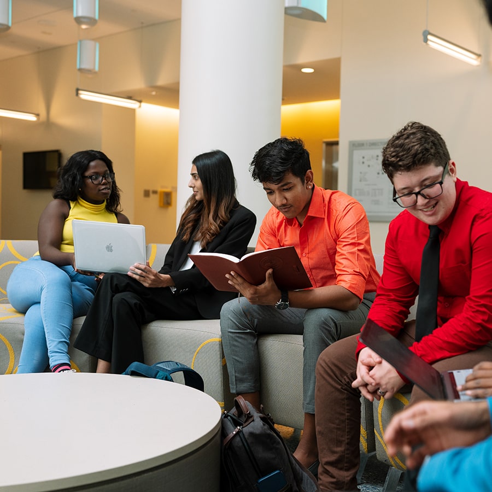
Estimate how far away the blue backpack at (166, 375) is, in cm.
212.9
